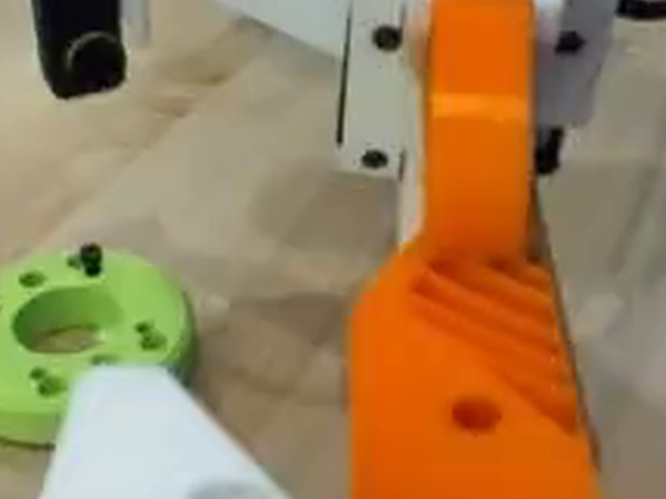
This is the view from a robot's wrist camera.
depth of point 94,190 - 51.2 centimeters.
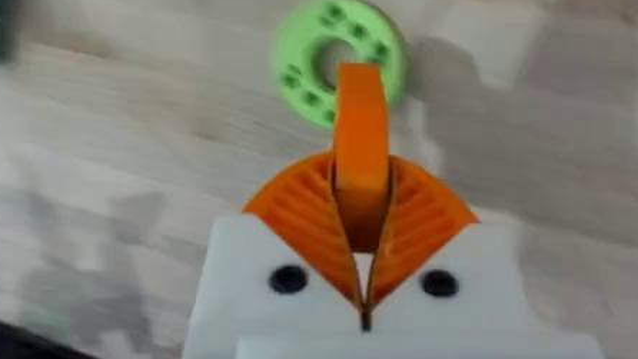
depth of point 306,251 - 15.9 centimeters.
